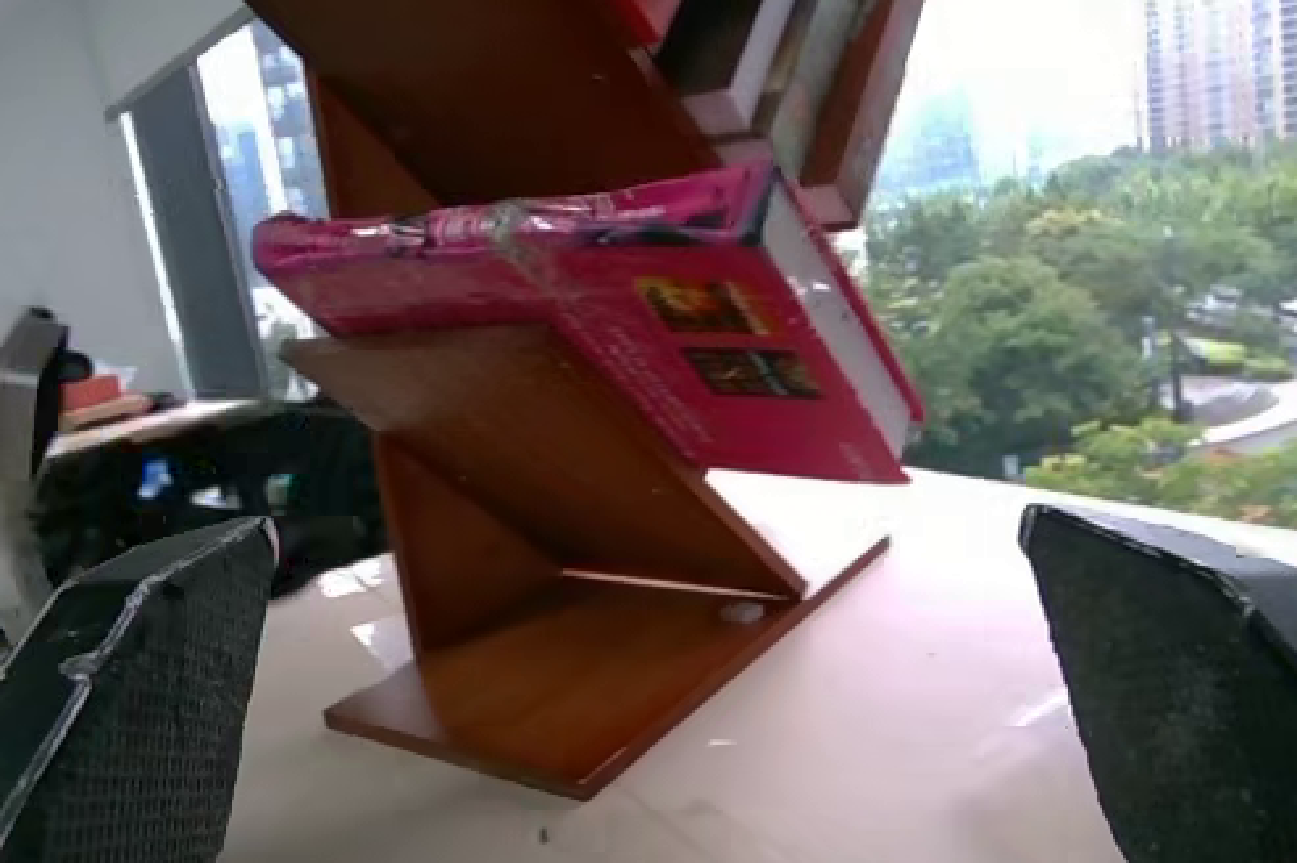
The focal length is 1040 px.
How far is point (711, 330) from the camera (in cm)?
34.6
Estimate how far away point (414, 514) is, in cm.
54.7
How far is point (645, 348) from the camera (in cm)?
37.1
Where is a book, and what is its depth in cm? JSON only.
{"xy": [695, 285], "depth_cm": 32.4}
